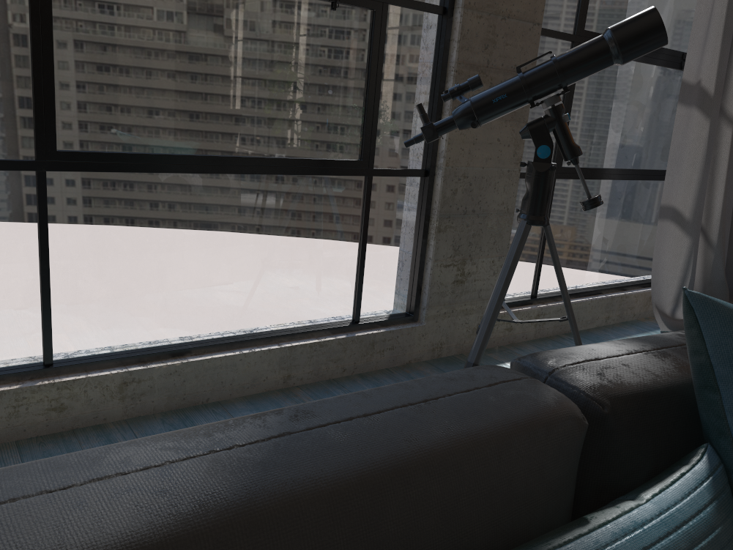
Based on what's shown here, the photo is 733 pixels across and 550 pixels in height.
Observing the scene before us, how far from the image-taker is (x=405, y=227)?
2.69 meters

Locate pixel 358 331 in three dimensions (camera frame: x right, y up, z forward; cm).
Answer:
(-3, -23, 264)

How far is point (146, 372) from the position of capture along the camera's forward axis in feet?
6.94

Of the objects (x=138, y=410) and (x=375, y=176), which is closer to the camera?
(x=138, y=410)

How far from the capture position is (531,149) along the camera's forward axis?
9.83 feet

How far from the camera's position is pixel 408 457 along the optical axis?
2.40ft

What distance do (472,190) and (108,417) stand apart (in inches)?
65.3

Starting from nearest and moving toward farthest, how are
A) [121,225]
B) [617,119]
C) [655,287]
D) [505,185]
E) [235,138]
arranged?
[121,225] → [235,138] → [505,185] → [617,119] → [655,287]

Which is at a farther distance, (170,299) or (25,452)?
(170,299)

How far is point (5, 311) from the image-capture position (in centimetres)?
189

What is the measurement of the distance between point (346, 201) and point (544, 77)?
86 cm

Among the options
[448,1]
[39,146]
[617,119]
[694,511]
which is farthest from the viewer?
[617,119]

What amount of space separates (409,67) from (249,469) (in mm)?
2102

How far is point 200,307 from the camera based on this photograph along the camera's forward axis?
2245 millimetres

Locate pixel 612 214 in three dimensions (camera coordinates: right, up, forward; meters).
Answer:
(1.32, 0.32, 3.49)

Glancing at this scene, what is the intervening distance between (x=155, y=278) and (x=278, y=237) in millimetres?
461

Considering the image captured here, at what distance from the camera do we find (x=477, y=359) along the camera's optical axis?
2.05 meters

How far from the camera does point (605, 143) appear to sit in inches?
130

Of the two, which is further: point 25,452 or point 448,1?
point 448,1

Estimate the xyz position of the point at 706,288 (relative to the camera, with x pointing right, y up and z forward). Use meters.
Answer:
(1.88, -0.08, 3.60)

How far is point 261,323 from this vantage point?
7.89 ft

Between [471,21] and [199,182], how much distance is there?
1234 millimetres

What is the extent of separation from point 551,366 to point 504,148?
75.2 inches
